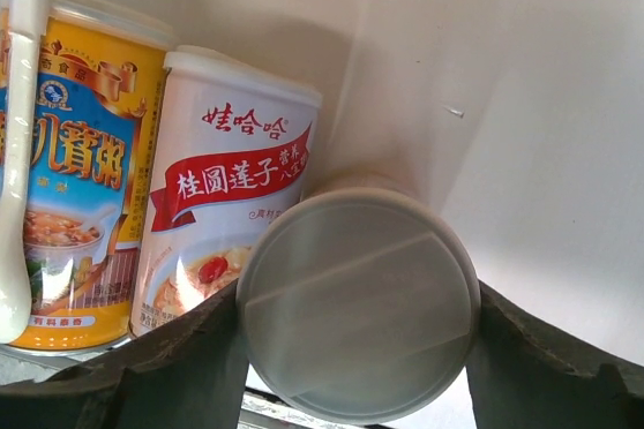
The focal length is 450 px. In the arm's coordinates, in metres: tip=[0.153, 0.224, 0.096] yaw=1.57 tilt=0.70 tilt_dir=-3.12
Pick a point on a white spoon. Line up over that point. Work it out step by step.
White spoon: pixel (30, 6)
Where the gripper would land: (358, 284)
Gap right in the image ≈ -0.113 m
Gap up in the image ≈ 0.092 m
Image right, in the arm's axes = (cos(yaw), sin(yaw)) = (cos(1.57), sin(1.57)) = (0.001, 1.000)
Image up, in the arm's axes = (-sin(yaw), cos(yaw)) = (-1.000, 0.001)
Move = gap right × image right + gap up × image up = -0.113 × (0.001, 1.000) + 0.092 × (-1.000, 0.001) = (-0.092, -0.113) m
Goal = tip + move = (0.153, 0.224) + (-0.092, -0.113) = (0.061, 0.111) m
Length of the move = √((-0.092)² + (-0.113)²) = 0.146 m
Already lined up (within 0.02 m)? 0.146 ≥ 0.02, so no
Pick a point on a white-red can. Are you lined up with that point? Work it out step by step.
White-red can: pixel (238, 123)
Where the gripper would land: (358, 284)
Gap right in the image ≈ -0.045 m
Gap up in the image ≈ 0.053 m
Image right, in the arm's axes = (cos(yaw), sin(yaw)) = (cos(1.57), sin(1.57)) = (0.001, 1.000)
Image up, in the arm's axes = (-sin(yaw), cos(yaw)) = (-1.000, 0.001)
Move = gap right × image right + gap up × image up = -0.045 × (0.001, 1.000) + 0.053 × (-1.000, 0.001) = (-0.053, -0.045) m
Goal = tip + move = (0.153, 0.224) + (-0.053, -0.045) = (0.100, 0.179) m
Length of the move = √((-0.053)² + (-0.045)²) = 0.070 m
Lined up (within 0.02 m)? 0.070 ≥ 0.02, so no
